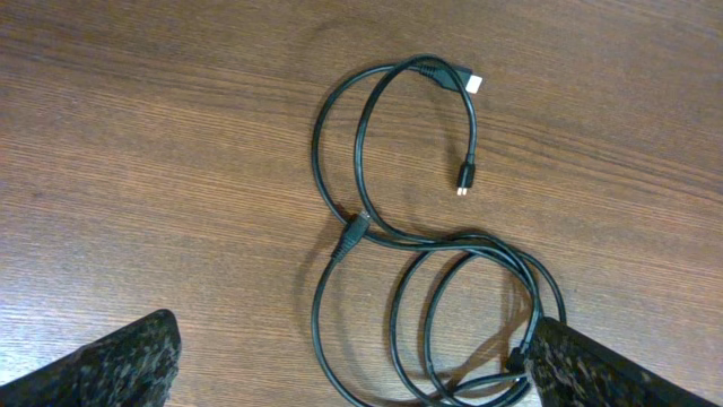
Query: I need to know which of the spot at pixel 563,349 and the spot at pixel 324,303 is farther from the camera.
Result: The spot at pixel 324,303.
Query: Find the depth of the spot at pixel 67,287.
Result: Roughly 260 millimetres.
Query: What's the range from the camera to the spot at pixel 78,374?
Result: Roughly 62 millimetres.
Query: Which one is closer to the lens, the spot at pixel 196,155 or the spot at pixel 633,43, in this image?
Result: The spot at pixel 196,155.
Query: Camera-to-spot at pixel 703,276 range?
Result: Roughly 348 millimetres.
